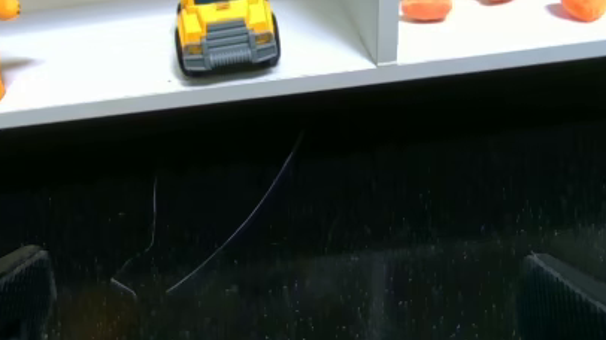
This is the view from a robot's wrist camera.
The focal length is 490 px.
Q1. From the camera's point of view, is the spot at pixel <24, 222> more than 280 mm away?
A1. Yes

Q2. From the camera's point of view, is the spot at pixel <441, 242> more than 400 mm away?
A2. No

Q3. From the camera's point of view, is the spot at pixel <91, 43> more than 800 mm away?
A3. No

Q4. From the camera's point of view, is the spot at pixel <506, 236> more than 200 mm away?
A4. Yes

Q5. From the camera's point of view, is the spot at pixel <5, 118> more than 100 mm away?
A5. Yes

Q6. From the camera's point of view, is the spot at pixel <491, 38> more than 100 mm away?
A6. Yes

